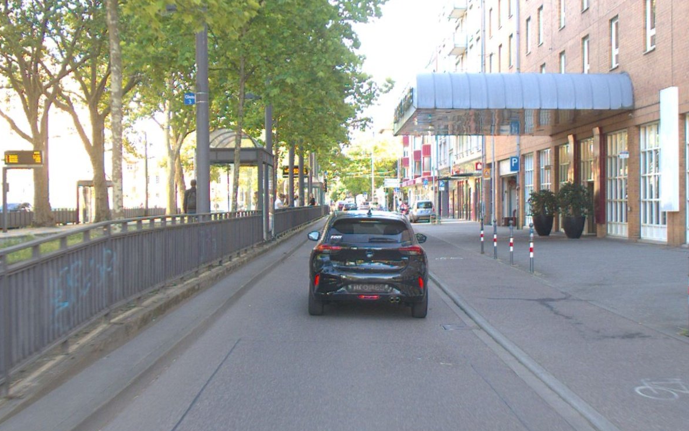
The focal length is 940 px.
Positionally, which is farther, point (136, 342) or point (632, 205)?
point (632, 205)

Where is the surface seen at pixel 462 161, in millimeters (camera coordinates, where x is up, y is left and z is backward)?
(4098, -9367, -74558)

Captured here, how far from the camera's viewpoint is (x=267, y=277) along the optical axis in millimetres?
19462

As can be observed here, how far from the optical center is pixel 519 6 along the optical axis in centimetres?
5114

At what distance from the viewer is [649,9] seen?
3065 centimetres

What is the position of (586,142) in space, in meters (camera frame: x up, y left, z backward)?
(2.89, -10.03, -38.74)

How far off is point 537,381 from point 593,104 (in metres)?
24.6

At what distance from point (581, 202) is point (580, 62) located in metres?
6.40

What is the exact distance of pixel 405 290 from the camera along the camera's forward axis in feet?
41.0

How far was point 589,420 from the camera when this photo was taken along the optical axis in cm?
685

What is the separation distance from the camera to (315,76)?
23513mm

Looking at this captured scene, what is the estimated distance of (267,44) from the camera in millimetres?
22492

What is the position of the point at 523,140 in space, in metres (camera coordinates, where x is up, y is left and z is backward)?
(3.83, -9.66, -50.45)

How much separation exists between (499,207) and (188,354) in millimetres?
50212

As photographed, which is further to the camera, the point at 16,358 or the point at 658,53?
the point at 658,53

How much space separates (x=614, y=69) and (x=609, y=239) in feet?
20.6

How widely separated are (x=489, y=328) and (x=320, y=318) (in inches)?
91.7

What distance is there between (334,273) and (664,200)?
1894 centimetres

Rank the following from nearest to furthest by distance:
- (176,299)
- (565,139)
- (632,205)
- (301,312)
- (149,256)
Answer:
(149,256), (176,299), (301,312), (632,205), (565,139)

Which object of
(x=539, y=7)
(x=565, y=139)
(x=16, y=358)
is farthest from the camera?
(x=539, y=7)

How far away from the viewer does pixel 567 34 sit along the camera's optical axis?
40.7 meters

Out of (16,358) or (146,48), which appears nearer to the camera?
(16,358)

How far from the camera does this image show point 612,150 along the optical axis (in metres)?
35.4
